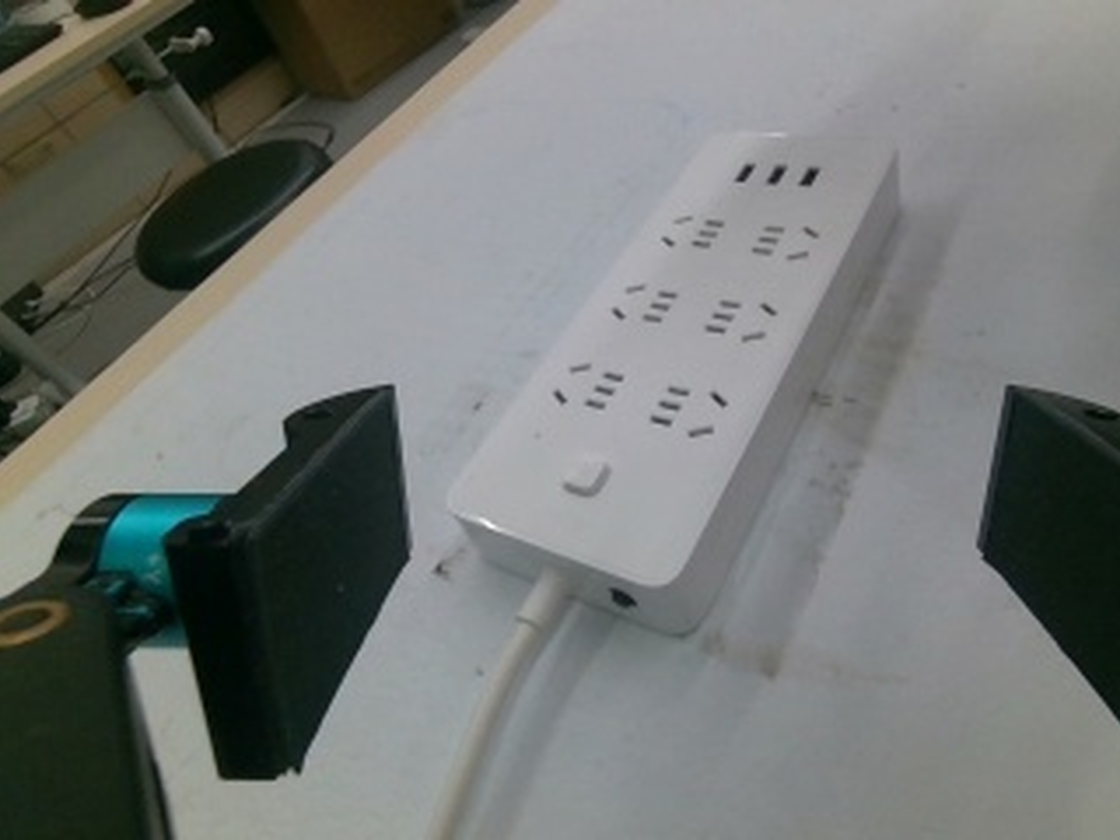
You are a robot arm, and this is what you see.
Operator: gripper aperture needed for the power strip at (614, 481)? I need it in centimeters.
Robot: around 9.0 cm
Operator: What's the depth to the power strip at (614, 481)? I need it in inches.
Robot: around 9.1 in
